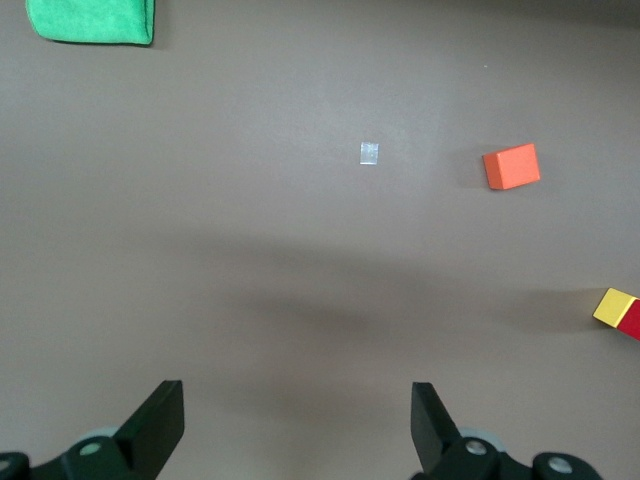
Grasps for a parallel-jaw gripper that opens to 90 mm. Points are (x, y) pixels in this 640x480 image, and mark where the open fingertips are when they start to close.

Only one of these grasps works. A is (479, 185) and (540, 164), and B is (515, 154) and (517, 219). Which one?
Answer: A

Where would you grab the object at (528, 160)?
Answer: [[478, 175], [540, 161]]

